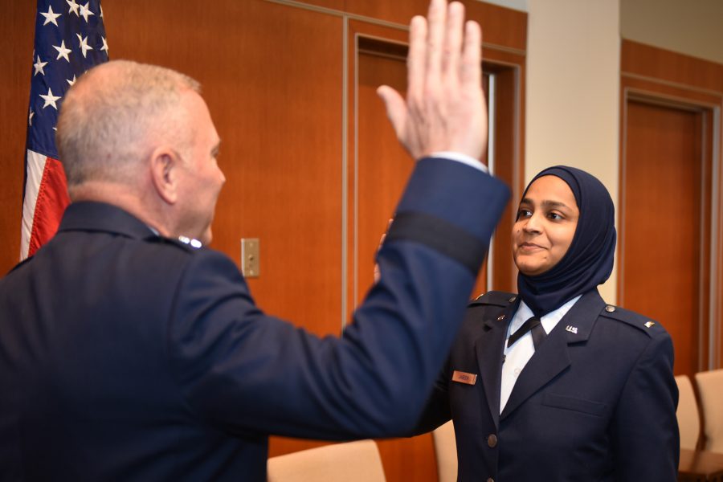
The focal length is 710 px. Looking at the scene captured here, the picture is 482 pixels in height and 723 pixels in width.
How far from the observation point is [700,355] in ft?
18.3

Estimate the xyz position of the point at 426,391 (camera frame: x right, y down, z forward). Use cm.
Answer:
(8, 18, 83)

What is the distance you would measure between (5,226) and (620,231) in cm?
389

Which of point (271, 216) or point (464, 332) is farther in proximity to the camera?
point (271, 216)

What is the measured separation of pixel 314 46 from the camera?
132 inches

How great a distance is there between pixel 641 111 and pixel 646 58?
430 mm

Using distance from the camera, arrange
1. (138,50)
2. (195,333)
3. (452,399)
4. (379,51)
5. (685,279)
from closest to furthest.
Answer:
(195,333) < (452,399) < (138,50) < (379,51) < (685,279)

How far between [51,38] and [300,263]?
1.51 metres

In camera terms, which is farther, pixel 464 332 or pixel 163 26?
pixel 163 26

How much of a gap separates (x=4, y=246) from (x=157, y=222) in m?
1.89

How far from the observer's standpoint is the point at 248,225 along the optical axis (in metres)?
3.19

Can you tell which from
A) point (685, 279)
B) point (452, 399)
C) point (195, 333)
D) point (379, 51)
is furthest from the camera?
point (685, 279)

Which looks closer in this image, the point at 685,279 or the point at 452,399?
the point at 452,399

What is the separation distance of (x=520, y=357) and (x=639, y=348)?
30 centimetres

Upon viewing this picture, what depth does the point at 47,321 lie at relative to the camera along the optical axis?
913 mm

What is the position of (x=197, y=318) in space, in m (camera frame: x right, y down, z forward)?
(-0.19, 0.09, 0.83)

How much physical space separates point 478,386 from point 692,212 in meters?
4.39

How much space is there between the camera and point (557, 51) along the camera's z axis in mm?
4332

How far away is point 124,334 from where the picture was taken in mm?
860

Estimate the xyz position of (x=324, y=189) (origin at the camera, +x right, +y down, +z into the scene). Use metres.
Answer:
(-0.18, -0.24, 3.42)

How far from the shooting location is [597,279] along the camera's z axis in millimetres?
2016

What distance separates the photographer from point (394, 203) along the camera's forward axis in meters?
3.90

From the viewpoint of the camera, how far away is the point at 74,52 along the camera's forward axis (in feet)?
7.53
